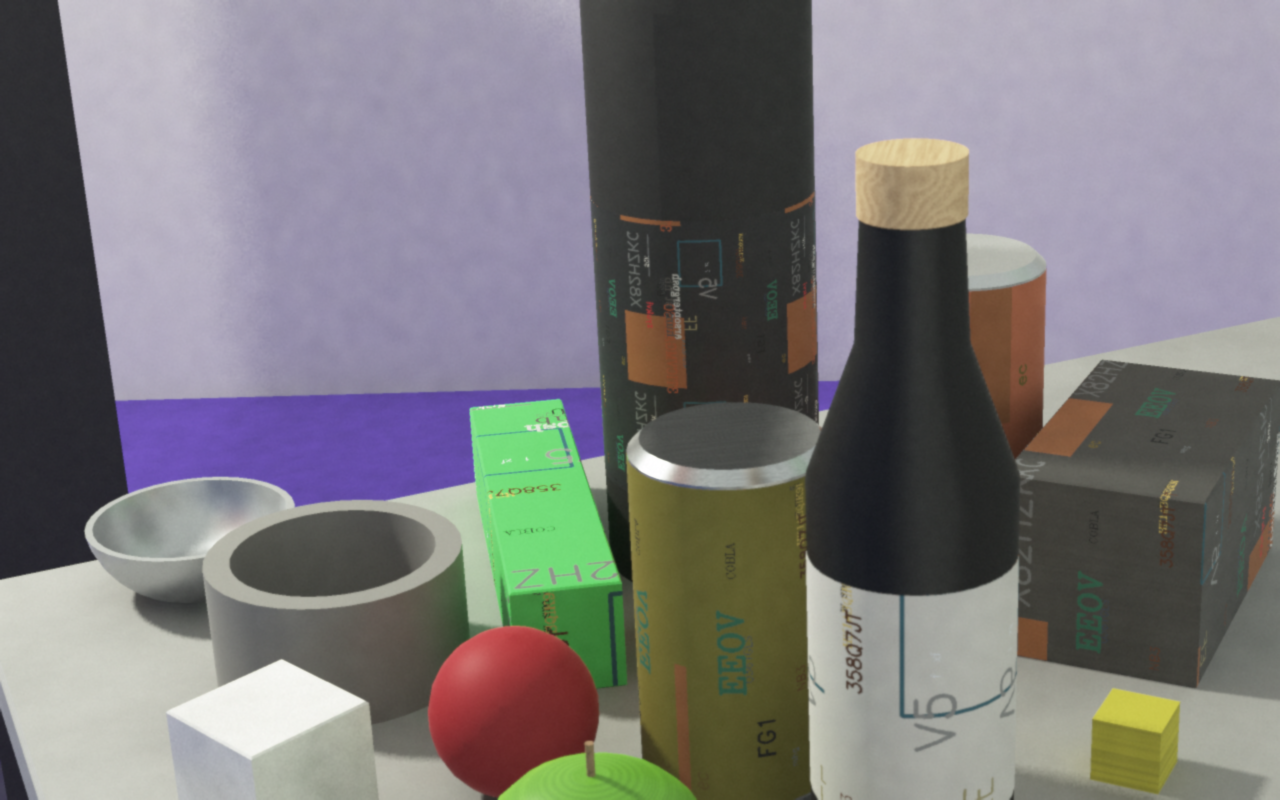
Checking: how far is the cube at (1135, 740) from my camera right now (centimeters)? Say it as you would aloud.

sixty-eight centimetres

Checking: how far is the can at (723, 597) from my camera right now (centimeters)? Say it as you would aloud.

sixty-five centimetres

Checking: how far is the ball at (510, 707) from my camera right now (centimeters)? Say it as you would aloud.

sixty-seven centimetres

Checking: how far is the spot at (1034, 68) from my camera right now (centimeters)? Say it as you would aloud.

three hundred forty-nine centimetres

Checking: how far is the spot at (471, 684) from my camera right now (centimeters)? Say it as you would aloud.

sixty-seven centimetres

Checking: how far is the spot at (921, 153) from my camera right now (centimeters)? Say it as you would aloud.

fifty-six centimetres

